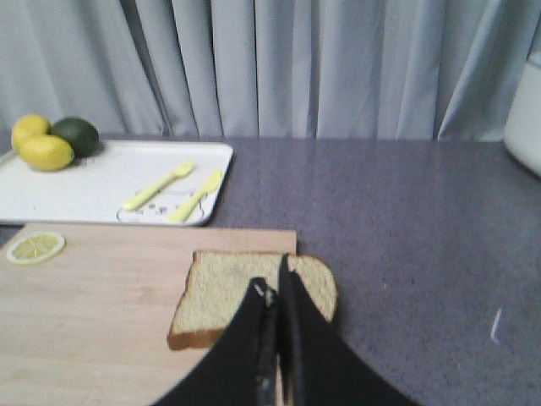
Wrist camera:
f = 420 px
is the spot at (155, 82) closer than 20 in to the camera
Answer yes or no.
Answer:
no
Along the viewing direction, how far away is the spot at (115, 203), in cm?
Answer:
57.9 cm
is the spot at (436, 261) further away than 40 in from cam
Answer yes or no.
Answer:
no
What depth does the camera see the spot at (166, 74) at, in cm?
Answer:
76.4 cm
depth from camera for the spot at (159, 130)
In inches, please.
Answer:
32.5 in
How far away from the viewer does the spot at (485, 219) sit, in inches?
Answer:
21.4 in
